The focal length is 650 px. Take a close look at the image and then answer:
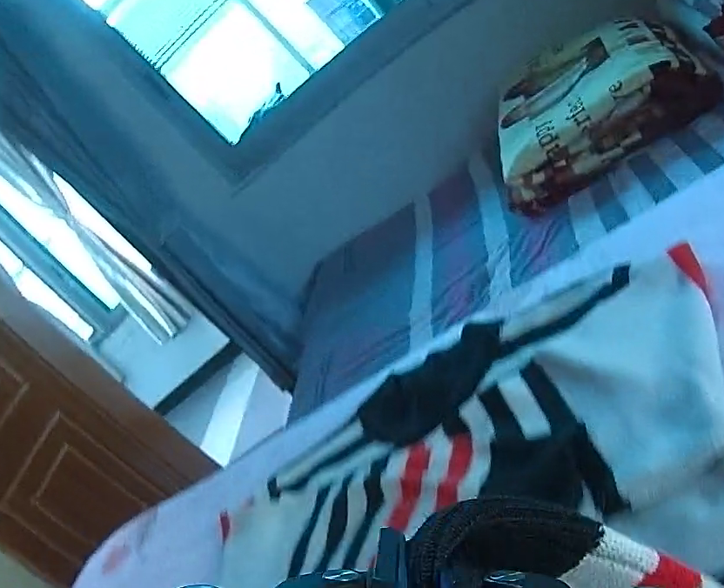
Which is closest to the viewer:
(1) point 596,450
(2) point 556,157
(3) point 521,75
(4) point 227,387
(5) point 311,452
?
(1) point 596,450

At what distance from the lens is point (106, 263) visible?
3.902m

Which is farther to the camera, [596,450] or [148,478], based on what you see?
[148,478]

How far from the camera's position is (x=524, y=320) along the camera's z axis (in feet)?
1.784

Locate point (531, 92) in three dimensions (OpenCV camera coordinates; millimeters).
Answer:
(413, -518, 1545)

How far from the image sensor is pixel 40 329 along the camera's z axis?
2.567 meters

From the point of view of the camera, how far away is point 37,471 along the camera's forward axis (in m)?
2.184

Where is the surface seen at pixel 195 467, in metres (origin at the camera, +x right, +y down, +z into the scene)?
(-0.746, 0.744, 2.721)

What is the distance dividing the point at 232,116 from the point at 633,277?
6.129 ft

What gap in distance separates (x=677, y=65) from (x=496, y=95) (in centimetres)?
75.4

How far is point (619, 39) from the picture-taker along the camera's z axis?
4.440 feet

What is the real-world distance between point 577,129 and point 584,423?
98.2cm

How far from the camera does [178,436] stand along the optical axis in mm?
2789

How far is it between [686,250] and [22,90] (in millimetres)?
1979

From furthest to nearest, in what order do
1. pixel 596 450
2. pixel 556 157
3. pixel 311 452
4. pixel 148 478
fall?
pixel 148 478 > pixel 556 157 > pixel 311 452 > pixel 596 450

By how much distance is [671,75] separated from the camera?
3.708 ft

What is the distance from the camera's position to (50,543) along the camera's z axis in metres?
2.070

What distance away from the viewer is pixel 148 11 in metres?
2.005

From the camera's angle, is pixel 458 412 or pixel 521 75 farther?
pixel 521 75

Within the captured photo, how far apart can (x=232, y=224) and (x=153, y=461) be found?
1.125 meters

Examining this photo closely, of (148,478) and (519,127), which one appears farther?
(148,478)

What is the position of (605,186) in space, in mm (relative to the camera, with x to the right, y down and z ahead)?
(481, -227, 1228)

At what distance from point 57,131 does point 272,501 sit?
1671 millimetres
